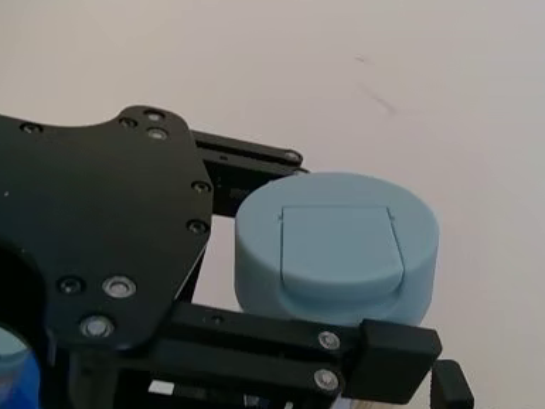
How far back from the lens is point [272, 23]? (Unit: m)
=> 0.51 meters
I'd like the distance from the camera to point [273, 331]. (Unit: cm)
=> 11 centimeters
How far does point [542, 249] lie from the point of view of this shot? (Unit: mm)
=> 392 millimeters
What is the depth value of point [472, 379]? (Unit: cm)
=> 42 centimeters
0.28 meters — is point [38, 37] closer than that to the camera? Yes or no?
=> No
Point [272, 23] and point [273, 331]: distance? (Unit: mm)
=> 445 millimeters
